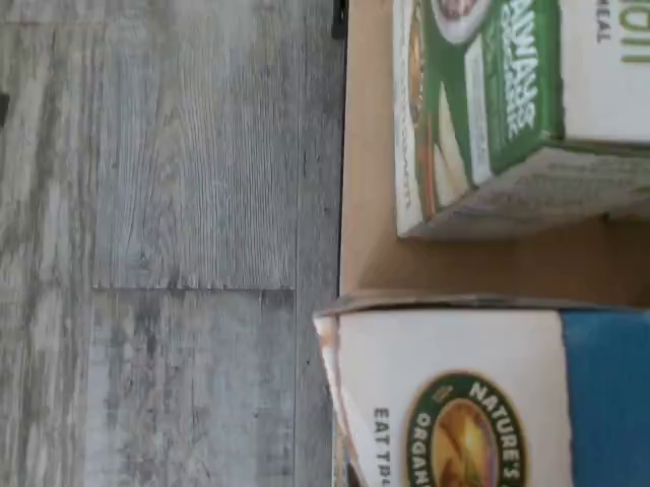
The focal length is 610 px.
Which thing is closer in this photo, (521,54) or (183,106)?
(521,54)

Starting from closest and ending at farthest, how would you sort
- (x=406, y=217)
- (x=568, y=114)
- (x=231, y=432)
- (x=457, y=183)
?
1. (x=568, y=114)
2. (x=457, y=183)
3. (x=406, y=217)
4. (x=231, y=432)

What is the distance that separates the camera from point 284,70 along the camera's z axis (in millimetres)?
415

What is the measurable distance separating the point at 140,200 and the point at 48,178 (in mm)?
63

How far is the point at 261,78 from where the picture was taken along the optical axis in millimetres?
414

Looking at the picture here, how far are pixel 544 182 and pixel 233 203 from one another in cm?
27.9

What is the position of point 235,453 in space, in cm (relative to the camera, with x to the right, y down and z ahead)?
(-6.3, 12.7, 39.3)

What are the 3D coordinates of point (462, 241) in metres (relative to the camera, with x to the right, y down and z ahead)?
(0.068, -0.007, 0.320)

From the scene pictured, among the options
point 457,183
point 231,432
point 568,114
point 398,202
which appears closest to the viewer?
point 568,114

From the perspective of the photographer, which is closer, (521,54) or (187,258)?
(521,54)

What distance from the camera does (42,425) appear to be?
393 mm

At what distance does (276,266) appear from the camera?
0.403 metres

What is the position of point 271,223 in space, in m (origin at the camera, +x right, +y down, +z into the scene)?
(-0.041, -0.021, 0.406)

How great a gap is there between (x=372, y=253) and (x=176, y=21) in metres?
0.222

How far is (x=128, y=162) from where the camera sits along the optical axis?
40.8cm

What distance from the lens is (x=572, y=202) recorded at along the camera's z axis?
0.596 ft

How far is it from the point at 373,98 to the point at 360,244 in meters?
0.079

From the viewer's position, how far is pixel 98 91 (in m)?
0.413

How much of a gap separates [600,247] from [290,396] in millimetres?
206

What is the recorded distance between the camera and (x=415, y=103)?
9.74 inches

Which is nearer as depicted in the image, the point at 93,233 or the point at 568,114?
the point at 568,114

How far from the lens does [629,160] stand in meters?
0.132

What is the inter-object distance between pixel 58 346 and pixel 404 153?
0.862 feet
